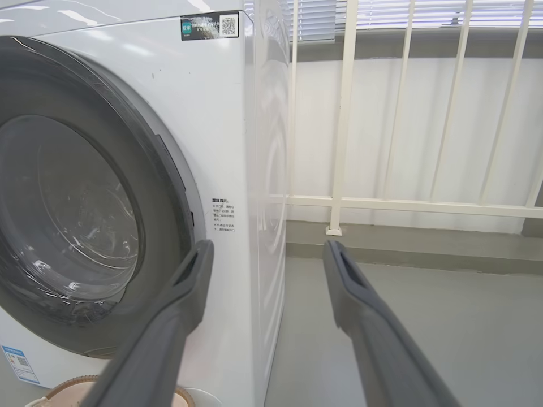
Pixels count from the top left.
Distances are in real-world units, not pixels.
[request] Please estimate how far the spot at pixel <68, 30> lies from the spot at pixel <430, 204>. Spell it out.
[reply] One hundred twenty-one centimetres.
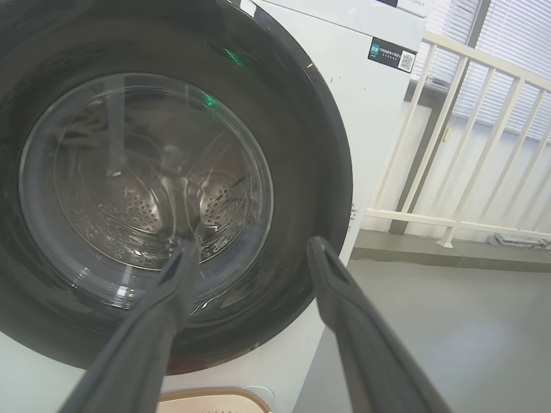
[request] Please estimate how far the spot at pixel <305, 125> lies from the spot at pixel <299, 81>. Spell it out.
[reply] Five centimetres.
